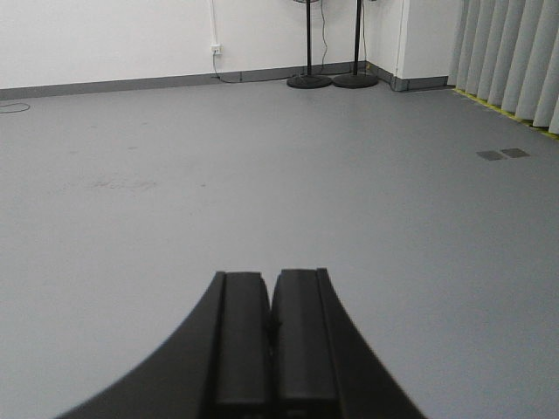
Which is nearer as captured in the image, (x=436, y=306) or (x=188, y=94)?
(x=436, y=306)

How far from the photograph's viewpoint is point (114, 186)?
218.5cm

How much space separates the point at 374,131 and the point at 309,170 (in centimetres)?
69.1

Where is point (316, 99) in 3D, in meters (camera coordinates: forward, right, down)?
(3.370, 0.364, -0.719)

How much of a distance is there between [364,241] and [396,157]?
0.831 meters

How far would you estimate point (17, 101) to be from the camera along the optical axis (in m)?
3.719

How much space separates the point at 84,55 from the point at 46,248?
8.249ft

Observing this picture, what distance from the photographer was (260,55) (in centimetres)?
388.4

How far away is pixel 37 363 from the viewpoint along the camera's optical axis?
1.226 metres

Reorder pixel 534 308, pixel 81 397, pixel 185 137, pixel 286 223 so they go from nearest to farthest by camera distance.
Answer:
pixel 81 397 → pixel 534 308 → pixel 286 223 → pixel 185 137

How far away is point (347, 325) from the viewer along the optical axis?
0.390ft

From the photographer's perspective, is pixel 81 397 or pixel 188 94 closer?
pixel 81 397

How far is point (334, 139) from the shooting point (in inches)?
102.96

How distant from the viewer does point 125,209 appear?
1.975 metres

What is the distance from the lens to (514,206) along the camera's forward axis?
184.2cm

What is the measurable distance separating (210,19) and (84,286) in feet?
9.292

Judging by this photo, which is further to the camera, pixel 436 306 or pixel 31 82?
pixel 31 82

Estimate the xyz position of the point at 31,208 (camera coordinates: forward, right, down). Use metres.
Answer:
(2.027, -1.111, 0.079)

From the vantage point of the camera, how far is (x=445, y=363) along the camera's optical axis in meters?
1.158

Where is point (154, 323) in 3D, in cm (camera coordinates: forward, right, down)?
(133.7, -35.6, 40.8)

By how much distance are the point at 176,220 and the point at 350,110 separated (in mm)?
1715

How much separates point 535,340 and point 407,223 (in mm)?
651

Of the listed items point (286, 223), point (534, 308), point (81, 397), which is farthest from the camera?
point (286, 223)
